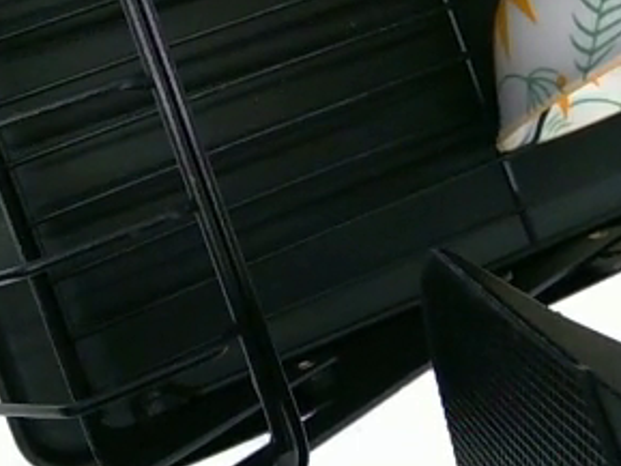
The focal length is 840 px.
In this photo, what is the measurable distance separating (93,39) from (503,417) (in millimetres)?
201

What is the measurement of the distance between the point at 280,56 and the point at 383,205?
64 millimetres

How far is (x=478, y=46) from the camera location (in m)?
0.310

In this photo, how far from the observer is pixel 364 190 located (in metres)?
0.300

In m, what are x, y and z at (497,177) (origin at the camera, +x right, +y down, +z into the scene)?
(0.067, -0.021, 0.316)

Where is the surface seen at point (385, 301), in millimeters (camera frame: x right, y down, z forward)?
(26, 24, 305)

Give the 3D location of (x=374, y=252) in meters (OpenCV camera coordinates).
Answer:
(0.022, 0.006, 0.303)

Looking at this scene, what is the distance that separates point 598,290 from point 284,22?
175 millimetres

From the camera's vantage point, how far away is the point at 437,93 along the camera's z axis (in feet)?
1.008

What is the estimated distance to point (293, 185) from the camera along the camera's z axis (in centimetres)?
29.2

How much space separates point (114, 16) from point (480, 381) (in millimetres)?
194

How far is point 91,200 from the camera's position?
0.887 ft

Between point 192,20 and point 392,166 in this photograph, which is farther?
point 392,166

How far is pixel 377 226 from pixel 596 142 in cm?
9.1

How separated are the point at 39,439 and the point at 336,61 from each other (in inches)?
6.58

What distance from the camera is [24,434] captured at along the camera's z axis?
28.7cm

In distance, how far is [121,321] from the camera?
0.279m

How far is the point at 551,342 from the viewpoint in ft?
0.344

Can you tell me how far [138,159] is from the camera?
0.904ft
